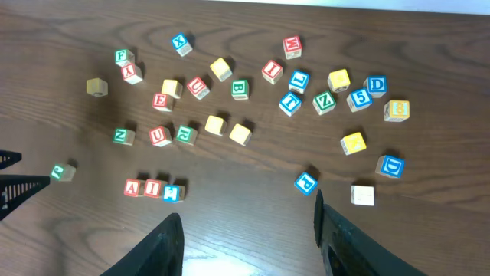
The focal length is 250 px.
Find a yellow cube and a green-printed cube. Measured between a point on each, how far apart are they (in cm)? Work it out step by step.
Yellow cube: at (353, 142), depth ≈ 42.6 cm
Green-printed cube: at (324, 100), depth ≈ 44.8 cm
Difference across the image ≈ 8.7 cm
Depth difference = 44.8 - 42.6 = 2.2 cm
Distance = sqrt(difference across the image^2 + depth difference^2) = sqrt(8.7^2 + 2.2^2) = 9.0 cm
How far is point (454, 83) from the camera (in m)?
0.44
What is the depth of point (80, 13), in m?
0.63
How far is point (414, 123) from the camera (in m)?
0.44
